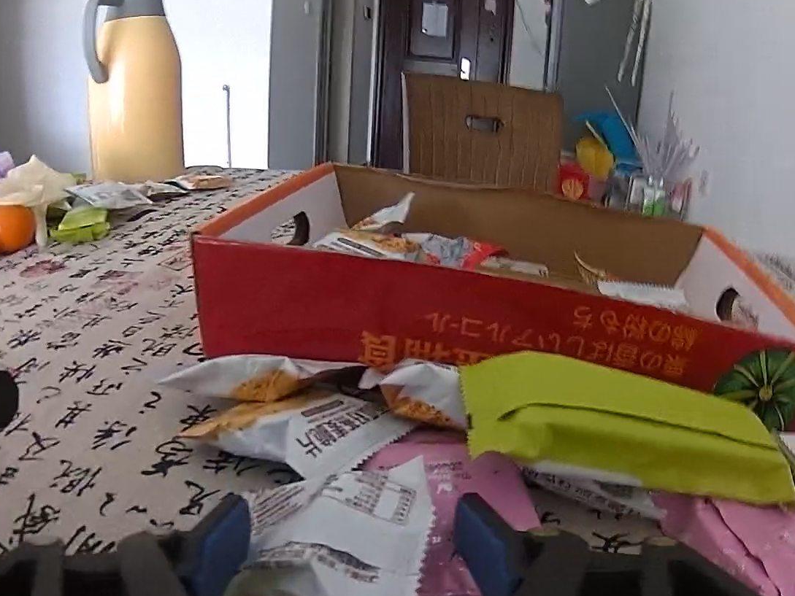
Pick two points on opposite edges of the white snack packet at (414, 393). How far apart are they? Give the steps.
Physical size ≈ 2.2 cm
Opposite edges: (411, 419), (420, 360)
Size in pixels = √((420 - 411)² + (419 - 360)²) = 60 px
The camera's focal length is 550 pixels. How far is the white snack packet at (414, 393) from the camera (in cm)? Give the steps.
Depth = focal length × physical size / size in pixels = 550 × 2.2 / 60 = 20.2 cm
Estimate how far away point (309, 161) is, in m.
3.386
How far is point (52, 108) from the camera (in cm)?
280.0
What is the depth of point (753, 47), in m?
1.101
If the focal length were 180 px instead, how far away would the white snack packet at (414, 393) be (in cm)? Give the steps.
Depth = focal length × physical size / size in pixels = 180 × 2.2 / 60 = 6.6 cm
